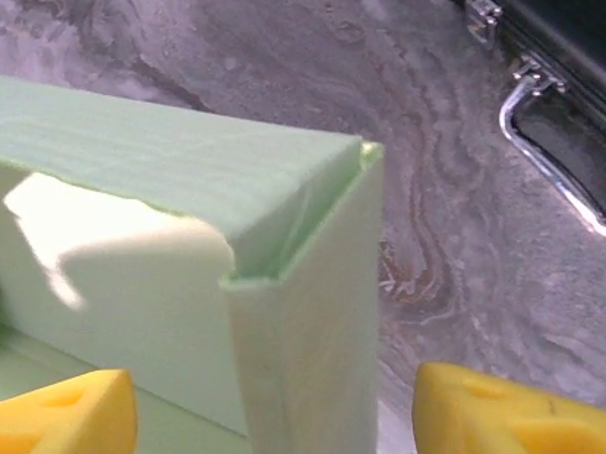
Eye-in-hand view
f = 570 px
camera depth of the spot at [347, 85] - 39.2 centimeters
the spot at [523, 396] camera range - 8.2 centimeters
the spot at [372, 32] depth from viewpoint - 39.8 centimeters
